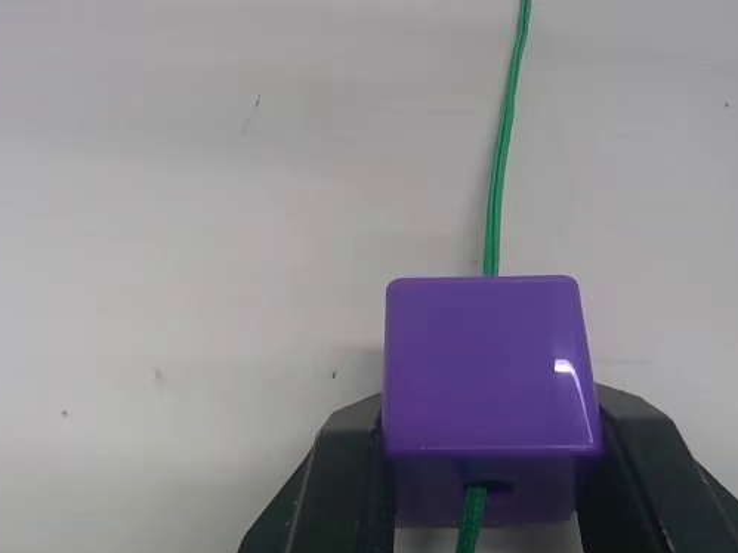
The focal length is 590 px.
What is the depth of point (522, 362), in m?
0.080
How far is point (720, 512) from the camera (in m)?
0.064
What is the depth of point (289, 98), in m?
0.140
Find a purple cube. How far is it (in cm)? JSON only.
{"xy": [490, 388], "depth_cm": 7.8}
